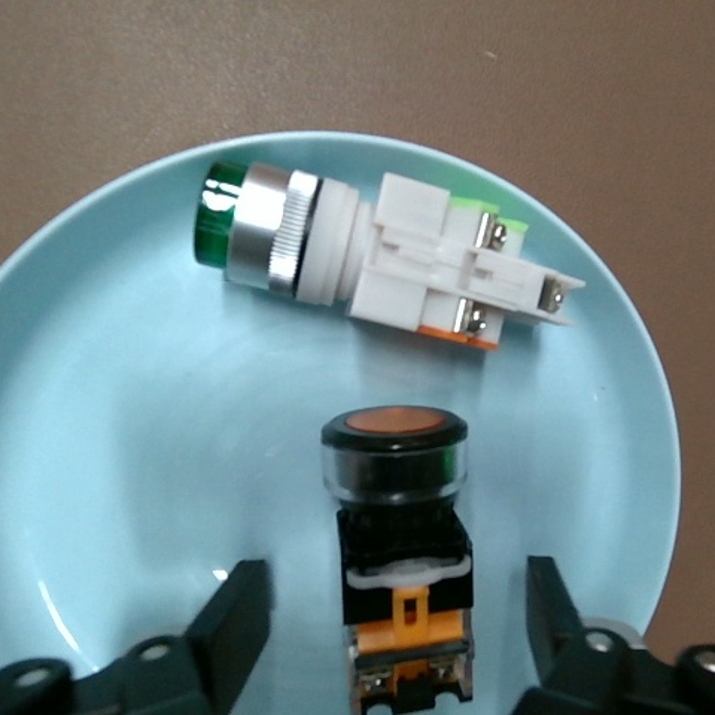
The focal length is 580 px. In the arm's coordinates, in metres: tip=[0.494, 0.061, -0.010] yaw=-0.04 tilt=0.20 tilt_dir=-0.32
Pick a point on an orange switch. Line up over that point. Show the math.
Orange switch: pixel (396, 556)
Spot straight below the gripper: (399, 581)
Error right in the image ≈ -0.005 m
Error up in the image ≈ 0.026 m
Image right, in the arm's axes = (cos(yaw), sin(yaw)) = (cos(-0.04), sin(-0.04)) = (0.999, -0.040)
Image up, in the arm's axes = (-sin(yaw), cos(yaw)) = (0.040, 0.999)
Move = error right × image right + error up × image up = -0.005 × (0.999, -0.040) + 0.026 × (0.040, 0.999) = (-0.004, 0.026) m
Target = tip + move = (0.494, 0.061) + (-0.004, 0.026) = (0.490, 0.087) m
Distance to move = √((-0.004)² + 0.026²) = 0.026 m
Lined up before the move (within 0.02 m)? 0.026 ≥ 0.02, so no
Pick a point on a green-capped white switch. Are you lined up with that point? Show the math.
Green-capped white switch: pixel (379, 255)
Spot straight below the gripper: (399, 581)
Error right in the image ≈ -0.006 m
Error up in the image ≈ 0.090 m
Image right, in the arm's axes = (cos(yaw), sin(yaw)) = (cos(-0.04), sin(-0.04)) = (0.999, -0.040)
Image up, in the arm's axes = (-sin(yaw), cos(yaw)) = (0.040, 0.999)
Move = error right × image right + error up × image up = -0.006 × (0.999, -0.040) + 0.090 × (0.040, 0.999) = (-0.002, 0.090) m
Target = tip + move = (0.494, 0.061) + (-0.002, 0.090) = (0.492, 0.151) m
Distance to move = √((-0.002)² + 0.090²) = 0.090 m
Lined up (within 0.02 m)? 0.090 ≥ 0.02, so no
